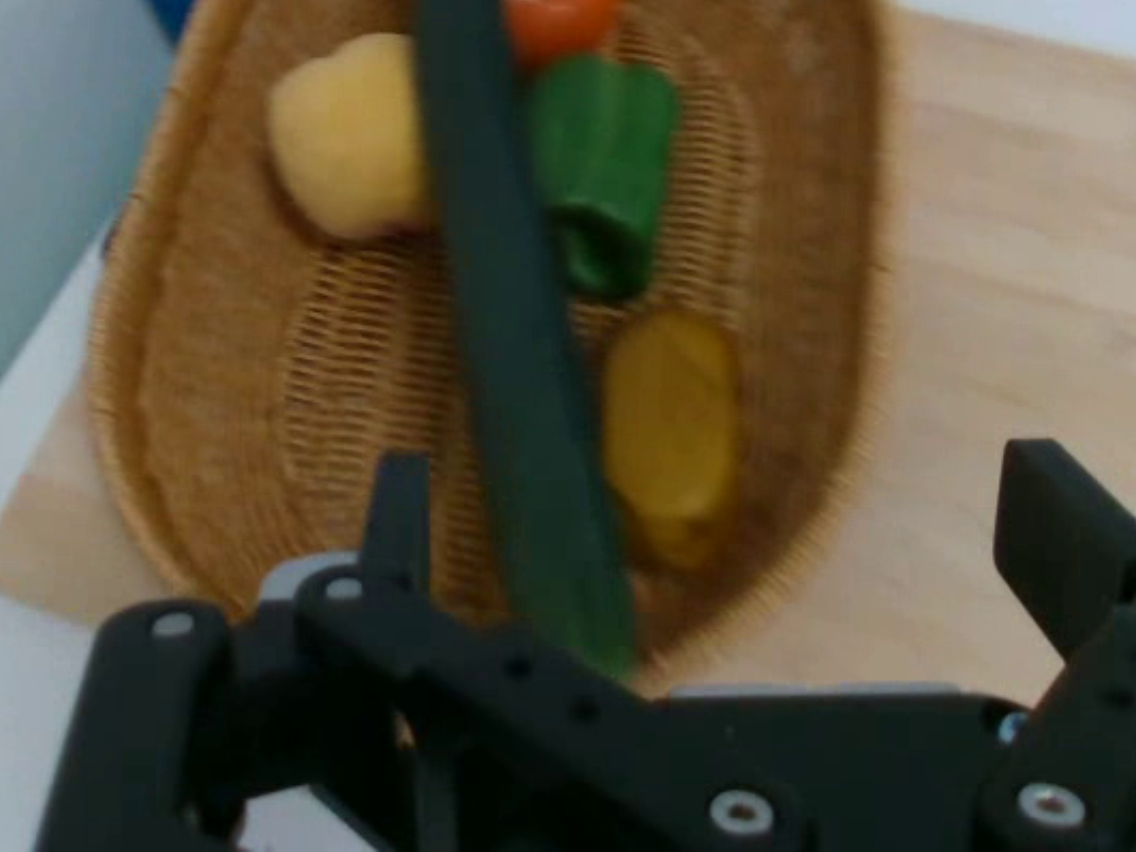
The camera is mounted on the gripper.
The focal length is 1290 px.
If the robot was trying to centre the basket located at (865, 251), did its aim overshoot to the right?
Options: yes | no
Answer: no
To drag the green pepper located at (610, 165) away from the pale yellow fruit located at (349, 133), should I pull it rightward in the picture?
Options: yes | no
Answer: yes
